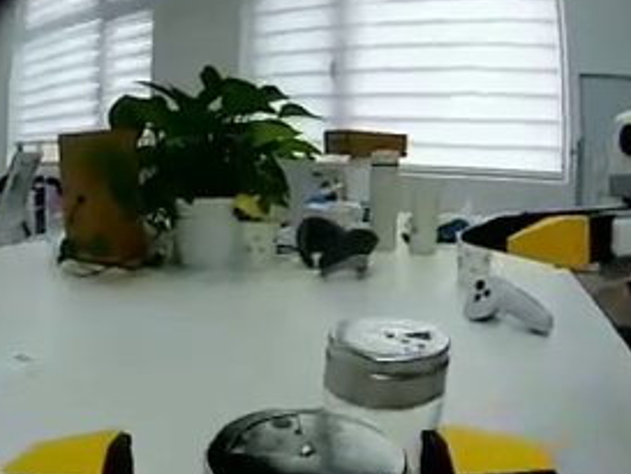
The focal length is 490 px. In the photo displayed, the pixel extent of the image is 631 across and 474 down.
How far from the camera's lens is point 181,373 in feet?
1.405

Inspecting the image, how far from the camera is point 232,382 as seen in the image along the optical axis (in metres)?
0.418

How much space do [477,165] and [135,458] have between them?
2.201 metres

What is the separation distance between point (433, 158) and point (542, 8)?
947 mm

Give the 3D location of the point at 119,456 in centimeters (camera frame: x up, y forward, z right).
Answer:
(-5.0, 9.5, -4.3)

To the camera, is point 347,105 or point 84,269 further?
point 347,105

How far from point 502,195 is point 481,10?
2.975ft

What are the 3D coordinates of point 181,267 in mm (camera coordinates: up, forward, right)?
(-56, 873, -247)

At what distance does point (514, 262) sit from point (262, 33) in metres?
2.058

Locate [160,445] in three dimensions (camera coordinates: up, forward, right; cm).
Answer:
(-14.7, 30.7, -10.6)

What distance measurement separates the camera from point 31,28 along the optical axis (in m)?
3.302

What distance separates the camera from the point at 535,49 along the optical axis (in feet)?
6.672

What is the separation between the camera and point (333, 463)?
114 mm

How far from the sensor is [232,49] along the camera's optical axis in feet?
8.423

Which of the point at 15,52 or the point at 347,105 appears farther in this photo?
the point at 15,52

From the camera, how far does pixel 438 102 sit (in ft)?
7.380

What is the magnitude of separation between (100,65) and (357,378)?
11.378 feet

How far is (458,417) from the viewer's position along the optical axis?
36.1 cm

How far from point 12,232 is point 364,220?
1.899 meters

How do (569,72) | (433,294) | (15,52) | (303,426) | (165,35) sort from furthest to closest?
(15,52) → (165,35) → (569,72) → (433,294) → (303,426)

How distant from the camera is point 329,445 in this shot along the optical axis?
12.3 cm

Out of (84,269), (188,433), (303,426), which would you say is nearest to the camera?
(303,426)

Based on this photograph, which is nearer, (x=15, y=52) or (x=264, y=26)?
(x=264, y=26)
